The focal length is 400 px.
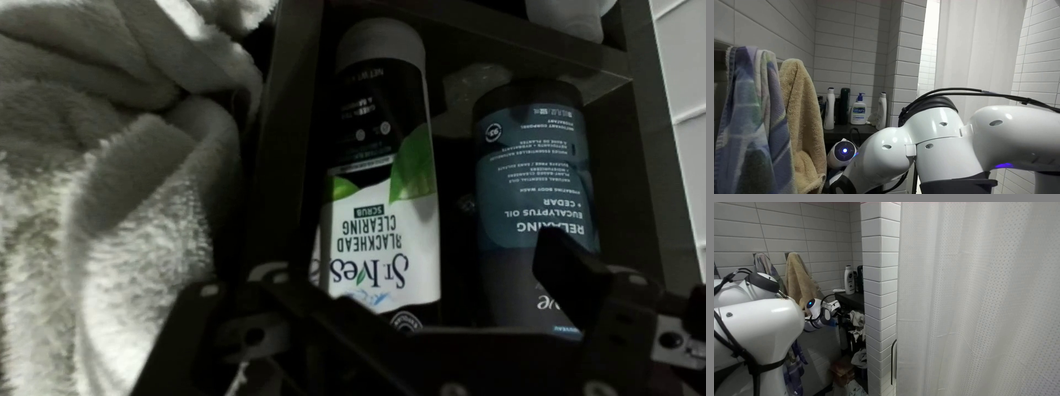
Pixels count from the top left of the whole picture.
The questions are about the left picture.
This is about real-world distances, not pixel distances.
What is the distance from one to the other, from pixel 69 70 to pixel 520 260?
22.2 centimetres

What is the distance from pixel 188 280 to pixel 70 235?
3.3cm

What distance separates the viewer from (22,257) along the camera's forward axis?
0.111 meters

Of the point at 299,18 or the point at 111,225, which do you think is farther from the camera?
the point at 299,18

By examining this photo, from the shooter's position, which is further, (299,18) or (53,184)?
(299,18)

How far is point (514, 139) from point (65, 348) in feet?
0.714

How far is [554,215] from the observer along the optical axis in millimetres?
207

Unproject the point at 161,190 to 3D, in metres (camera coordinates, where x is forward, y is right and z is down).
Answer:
(0.124, -0.058, -0.002)

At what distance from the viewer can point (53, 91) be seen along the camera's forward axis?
5.99 inches

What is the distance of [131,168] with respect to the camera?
5.08 inches

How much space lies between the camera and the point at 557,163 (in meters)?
0.215

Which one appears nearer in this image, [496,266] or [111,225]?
[111,225]

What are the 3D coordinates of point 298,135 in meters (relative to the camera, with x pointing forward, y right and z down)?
(0.163, -0.023, -0.025)

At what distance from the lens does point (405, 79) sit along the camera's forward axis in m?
0.186

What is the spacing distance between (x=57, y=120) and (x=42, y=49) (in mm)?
29

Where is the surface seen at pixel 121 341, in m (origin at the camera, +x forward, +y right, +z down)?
(0.111, -0.063, 0.039)

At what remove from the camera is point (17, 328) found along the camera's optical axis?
0.112 meters

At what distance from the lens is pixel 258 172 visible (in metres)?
0.154

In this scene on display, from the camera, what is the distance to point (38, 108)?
0.147 meters

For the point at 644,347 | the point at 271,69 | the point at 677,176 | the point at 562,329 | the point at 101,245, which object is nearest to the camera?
the point at 644,347

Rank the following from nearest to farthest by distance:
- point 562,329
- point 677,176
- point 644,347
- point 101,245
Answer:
point 644,347 → point 101,245 → point 562,329 → point 677,176

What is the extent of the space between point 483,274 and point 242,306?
15.8cm

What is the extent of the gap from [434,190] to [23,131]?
153mm
